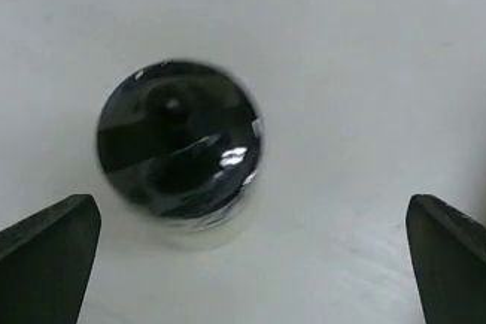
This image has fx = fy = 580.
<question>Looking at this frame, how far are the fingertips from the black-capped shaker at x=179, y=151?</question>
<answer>6.6 cm</answer>
